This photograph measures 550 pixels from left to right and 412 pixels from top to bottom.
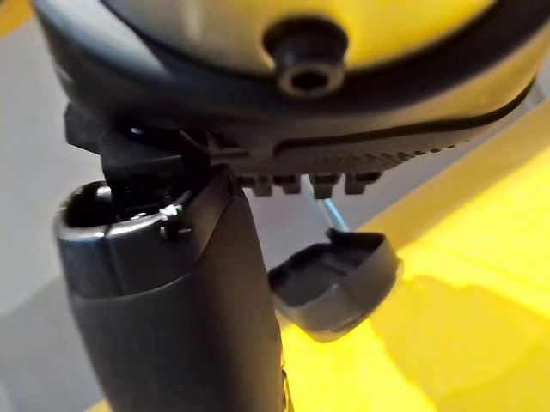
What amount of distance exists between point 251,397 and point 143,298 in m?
0.04

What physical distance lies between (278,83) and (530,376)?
16.2 centimetres

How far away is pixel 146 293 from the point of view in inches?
2.15

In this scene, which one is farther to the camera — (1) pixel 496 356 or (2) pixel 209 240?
(1) pixel 496 356

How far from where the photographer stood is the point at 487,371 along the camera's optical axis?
12.6 cm

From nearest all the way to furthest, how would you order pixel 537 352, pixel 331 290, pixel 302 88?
pixel 302 88
pixel 537 352
pixel 331 290

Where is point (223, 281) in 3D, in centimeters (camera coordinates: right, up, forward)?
(-1.4, -1.8, 6.3)

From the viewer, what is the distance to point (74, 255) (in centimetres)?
5.4

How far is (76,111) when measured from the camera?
0.219 ft

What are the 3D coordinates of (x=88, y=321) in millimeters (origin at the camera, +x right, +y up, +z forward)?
(-43, -25, 58)

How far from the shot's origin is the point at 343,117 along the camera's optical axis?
0.06 m

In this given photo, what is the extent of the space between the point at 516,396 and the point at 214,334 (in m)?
0.14

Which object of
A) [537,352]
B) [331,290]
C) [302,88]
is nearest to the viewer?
[302,88]

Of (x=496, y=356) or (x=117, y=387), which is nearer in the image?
(x=117, y=387)

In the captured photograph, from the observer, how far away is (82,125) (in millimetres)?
71

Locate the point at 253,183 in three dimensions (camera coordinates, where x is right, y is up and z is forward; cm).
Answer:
(-1.1, 1.0, 9.9)

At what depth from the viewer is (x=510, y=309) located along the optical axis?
0.477ft

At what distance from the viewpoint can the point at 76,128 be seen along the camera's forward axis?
72mm

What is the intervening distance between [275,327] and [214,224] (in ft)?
0.15

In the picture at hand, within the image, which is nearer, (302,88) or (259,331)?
(302,88)

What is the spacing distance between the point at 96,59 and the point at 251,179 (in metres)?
0.06

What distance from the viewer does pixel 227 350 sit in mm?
63

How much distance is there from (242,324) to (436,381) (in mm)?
129
